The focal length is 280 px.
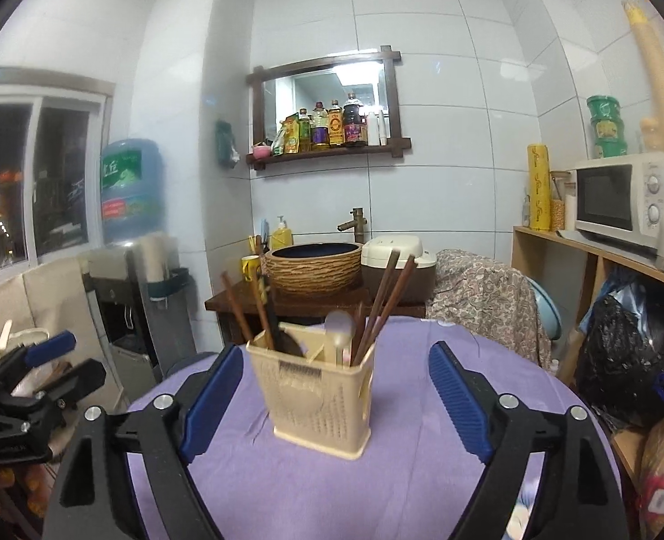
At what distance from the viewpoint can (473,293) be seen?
0.739 metres

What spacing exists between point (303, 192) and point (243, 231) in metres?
0.337

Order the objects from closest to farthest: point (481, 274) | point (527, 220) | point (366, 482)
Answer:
point (366, 482), point (481, 274), point (527, 220)

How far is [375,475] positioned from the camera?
0.863 ft

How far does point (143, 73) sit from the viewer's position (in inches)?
34.11

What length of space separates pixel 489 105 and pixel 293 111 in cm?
95.4

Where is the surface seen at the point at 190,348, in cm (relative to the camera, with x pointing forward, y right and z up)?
(108.7, -63.6, -35.1)

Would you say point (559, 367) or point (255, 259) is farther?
point (255, 259)

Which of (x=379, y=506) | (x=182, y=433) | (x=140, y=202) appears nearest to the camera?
(x=182, y=433)

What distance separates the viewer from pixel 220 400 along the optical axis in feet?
0.282

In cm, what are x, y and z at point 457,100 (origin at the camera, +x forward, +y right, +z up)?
(100.5, 57.7, 78.5)

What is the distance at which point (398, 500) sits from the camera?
0.727 feet

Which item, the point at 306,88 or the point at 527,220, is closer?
the point at 527,220

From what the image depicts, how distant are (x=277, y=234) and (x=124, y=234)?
69.0 cm

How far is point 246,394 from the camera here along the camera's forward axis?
431 mm

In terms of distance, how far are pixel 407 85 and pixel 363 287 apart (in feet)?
3.125

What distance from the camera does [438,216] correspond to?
1.162 m

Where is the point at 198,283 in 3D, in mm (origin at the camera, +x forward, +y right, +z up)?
(1031, -541, -52)

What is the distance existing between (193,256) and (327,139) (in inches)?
29.36

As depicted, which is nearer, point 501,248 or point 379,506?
point 379,506

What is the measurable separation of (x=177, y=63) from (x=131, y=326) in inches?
44.65

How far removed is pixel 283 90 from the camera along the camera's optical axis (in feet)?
3.836

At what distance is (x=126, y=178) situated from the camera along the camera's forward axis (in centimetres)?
76.2
